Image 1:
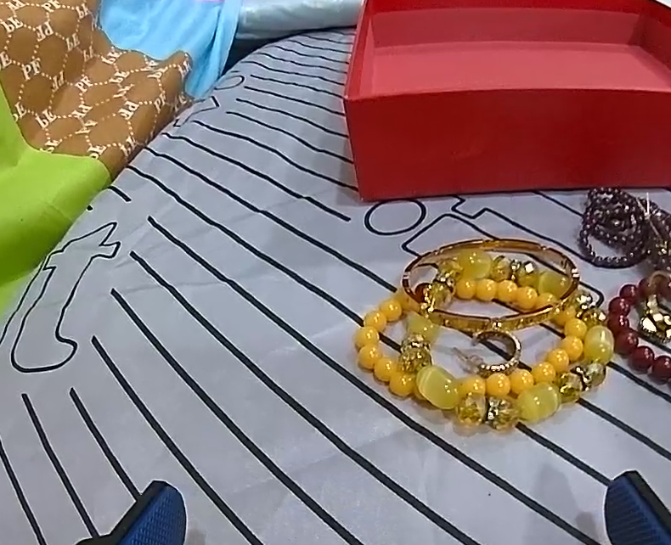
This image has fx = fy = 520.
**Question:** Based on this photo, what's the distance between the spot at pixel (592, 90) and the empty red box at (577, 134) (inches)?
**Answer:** 0.8 inches

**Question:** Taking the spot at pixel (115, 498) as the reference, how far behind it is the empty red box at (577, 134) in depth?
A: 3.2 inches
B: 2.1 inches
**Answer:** B

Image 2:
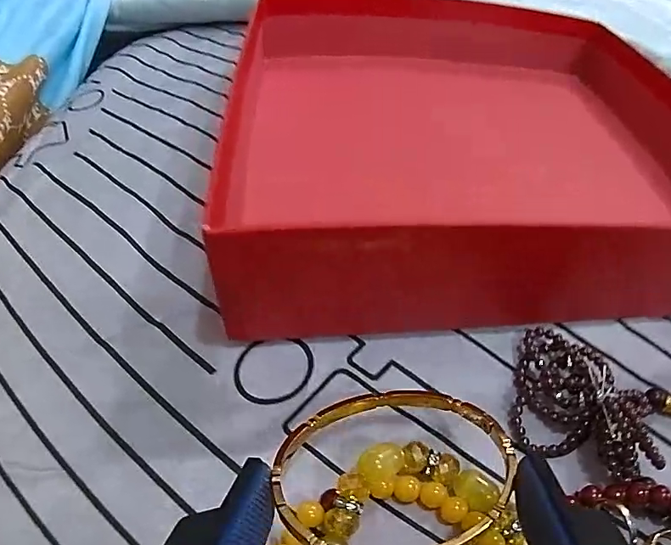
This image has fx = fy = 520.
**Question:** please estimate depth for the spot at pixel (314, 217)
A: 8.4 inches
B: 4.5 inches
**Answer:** A

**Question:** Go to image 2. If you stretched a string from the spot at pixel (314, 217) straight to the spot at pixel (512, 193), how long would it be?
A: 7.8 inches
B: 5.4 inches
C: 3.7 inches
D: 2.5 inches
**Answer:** C

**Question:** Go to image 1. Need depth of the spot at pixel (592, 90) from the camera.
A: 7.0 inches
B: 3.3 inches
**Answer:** A

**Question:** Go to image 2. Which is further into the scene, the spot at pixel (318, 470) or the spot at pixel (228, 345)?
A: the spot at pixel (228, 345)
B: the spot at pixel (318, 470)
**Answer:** A

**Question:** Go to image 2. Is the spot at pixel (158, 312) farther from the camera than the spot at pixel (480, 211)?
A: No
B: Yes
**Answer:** A

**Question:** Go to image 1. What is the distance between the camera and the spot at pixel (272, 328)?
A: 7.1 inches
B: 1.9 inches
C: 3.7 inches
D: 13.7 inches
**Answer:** A

